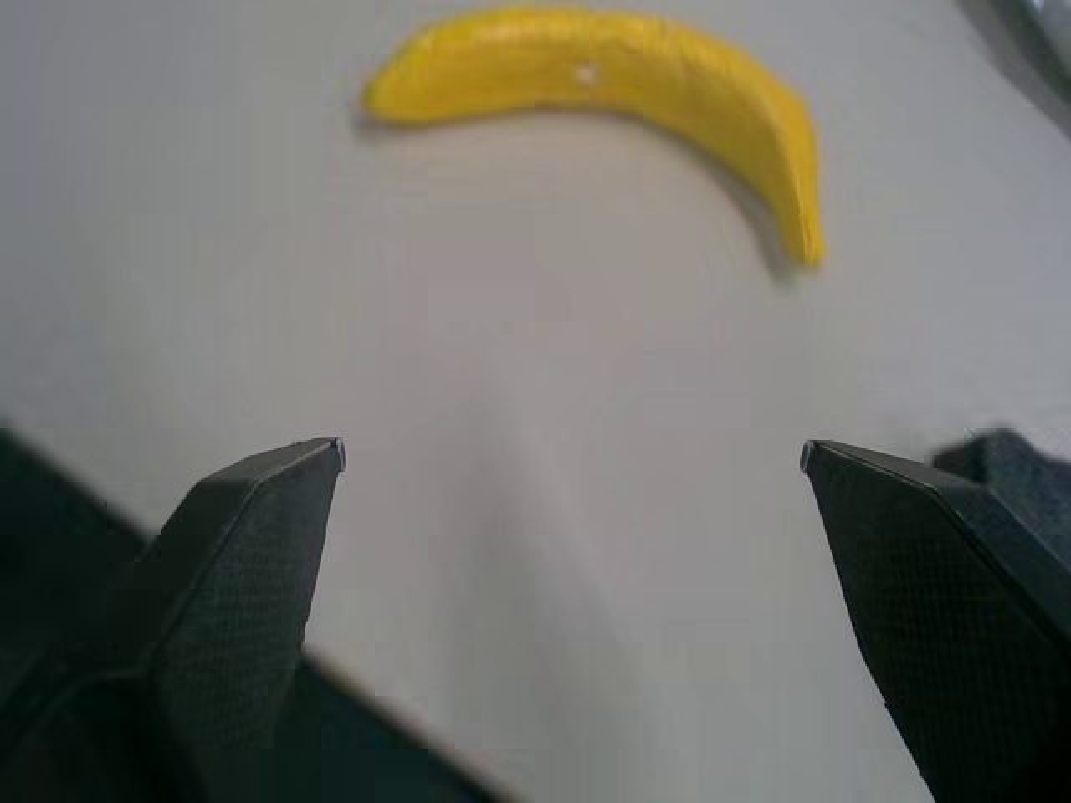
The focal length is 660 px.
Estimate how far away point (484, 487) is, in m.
0.165
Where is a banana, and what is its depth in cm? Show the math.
Pixel: (620, 76)
Endpoints: (415, 35), (818, 176)
Size in the image = √((818 - 415)² + (176 - 35)²) = 427 px
True size ≈ 13.5 cm
Depth = focal length × true size / size in the image = 660 × 13.5 / 427 = 20.9 cm
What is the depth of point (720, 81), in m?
0.210
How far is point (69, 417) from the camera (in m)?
0.154
